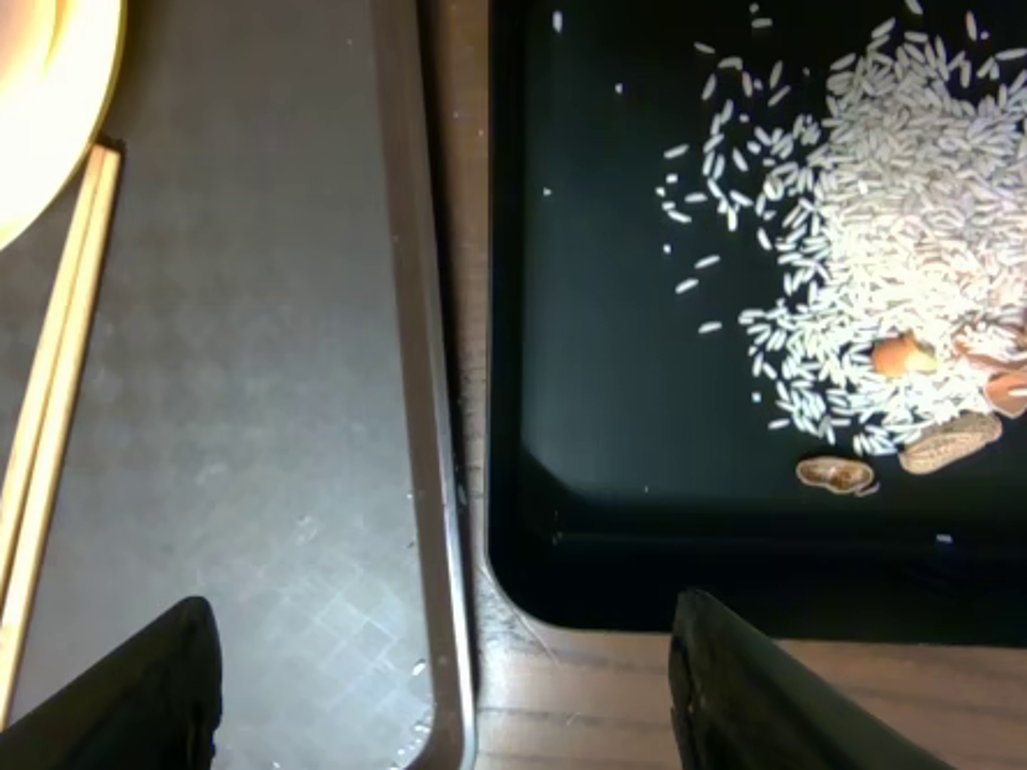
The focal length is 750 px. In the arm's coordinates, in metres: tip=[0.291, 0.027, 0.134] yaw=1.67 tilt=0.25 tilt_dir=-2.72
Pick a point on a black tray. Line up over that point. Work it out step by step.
Black tray: at (1009, 551)
Spot straight below the gripper: (470, 412)
Offset right in the image ≈ 0.168 m
Offset up in the image ≈ -0.040 m
Image right, in the arm's axes = (cos(yaw), sin(yaw)) = (cos(1.67), sin(1.67)) = (-0.099, 0.995)
Image up, in the arm's axes = (-sin(yaw), cos(yaw)) = (-0.995, -0.099)
Move = offset right * image right + offset up * image up = 0.168 * (-0.099, 0.995) + (-0.040) * (-0.995, -0.099) = (0.023, 0.171) m
Target = tip + move = (0.291, 0.027) + (0.023, 0.171) = (0.314, 0.198) m
Length of the move = sqrt(0.023^2 + 0.171^2) = 0.173 m
Lined up already (within 0.02 m)? 0.173 >= 0.02, so no
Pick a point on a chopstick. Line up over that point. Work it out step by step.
Chopstick: at (70, 271)
Spot straight below the gripper: (470, 412)
Offset right in the image ≈ -0.124 m
Offset up in the image ≈ 0.043 m
Image right, in the arm's axes = (cos(yaw), sin(yaw)) = (cos(1.67), sin(1.67)) = (-0.099, 0.995)
Image up, in the arm's axes = (-sin(yaw), cos(yaw)) = (-0.995, -0.099)
Move = offset right * image right + offset up * image up = -0.124 * (-0.099, 0.995) + 0.043 * (-0.995, -0.099) = (-0.031, -0.128) m
Target = tip + move = (0.291, 0.027) + (-0.031, -0.128) = (0.260, -0.101) m
Length of the move = sqrt((-0.031)^2 + (-0.128)^2) = 0.132 m
Lined up already (within 0.02 m)? 0.132 >= 0.02, so no
